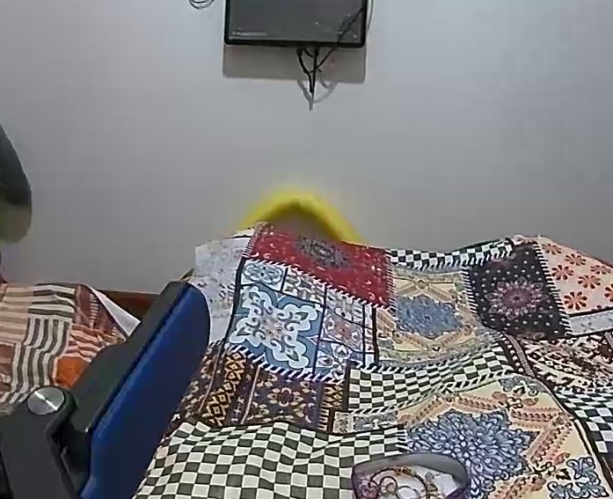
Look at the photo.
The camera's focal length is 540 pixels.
Distance between the point at (365, 202) and the patchwork bedspread @ (468, 356) please
(A) 0.52 m (B) 1.00 m
Answer: (B)
Give me the direct distance from the point at (22, 245) to the point at (286, 478).
(A) 1.61 m (B) 3.23 m
Answer: (A)
Compute the depth of the patchwork bedspread @ (468, 356) in camera coordinates.
(A) 0.48 m (B) 0.70 m (C) 1.02 m (D) 0.33 m
Answer: (B)
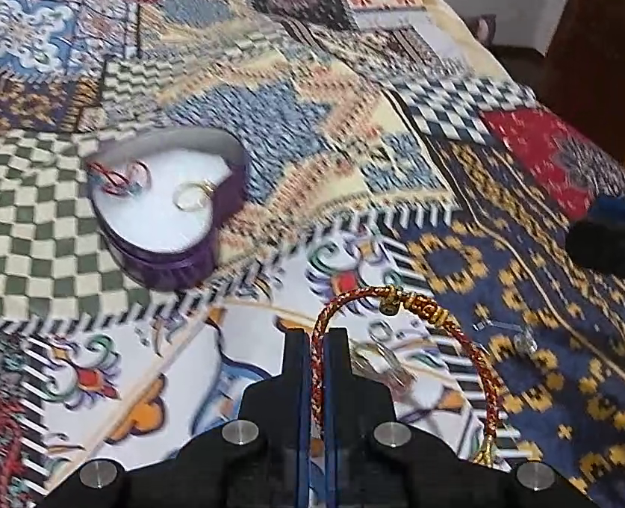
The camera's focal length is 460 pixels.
Distance between the patchwork bedspread @ (468, 270) and the purple heart-shaped box @ (169, 206) please
(A) 0.10 m (B) 0.17 m
Answer: (B)
Give me the direct distance from the point at (79, 403) to the point at (616, 220).
(A) 0.36 m (B) 0.24 m
Answer: (B)
Compute the depth of the patchwork bedspread @ (468, 270) in camera coordinates.
(A) 0.46 m (B) 0.23 m (C) 1.89 m (D) 0.93 m
Answer: (B)
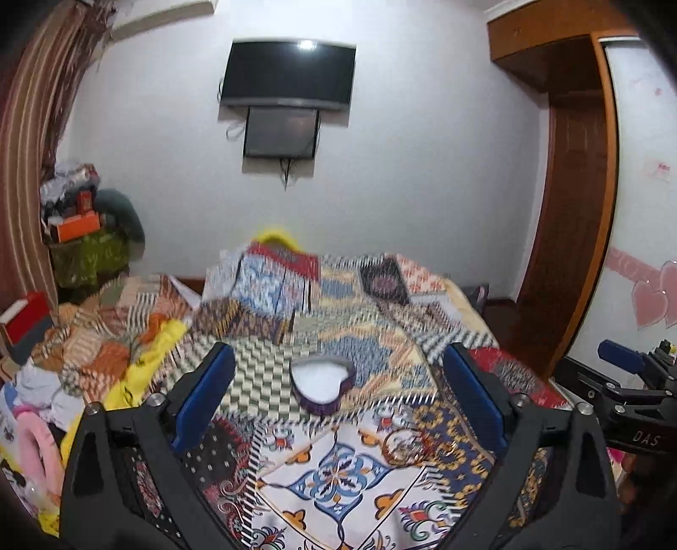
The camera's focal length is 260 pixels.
Distance between the point at (352, 355) and the heart-shaped purple box @ (323, 383) please
(A) 0.09 m (B) 0.35 m (C) 0.05 m (D) 0.18 m
Answer: (A)
Give me the direct distance from the point at (479, 184) to the patterned bedspread @ (339, 474).
(A) 1.92 m (B) 0.56 m (C) 1.04 m
Answer: (A)
Compute the depth of the point at (455, 226) in camera coordinates.
(A) 3.28 m (B) 1.71 m (C) 0.89 m
Answer: (B)
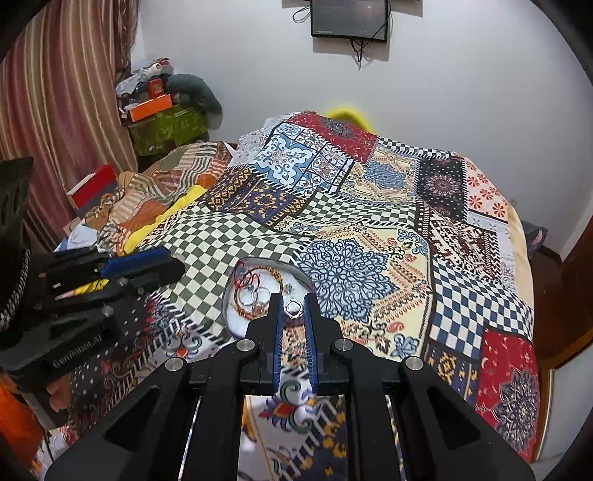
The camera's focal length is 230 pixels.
Distance between the point at (211, 369) and the point at (230, 207) please
(A) 0.38 m (B) 0.23 m
Answer: (A)
Give me the direct distance from the point at (149, 136) to the point at (172, 85).
(A) 0.78 m (B) 0.38 m (C) 0.55 m
Answer: (B)
Compute the depth of the point at (149, 136) in camera coordinates.
(A) 1.22 m (B) 2.35 m
Answer: (A)
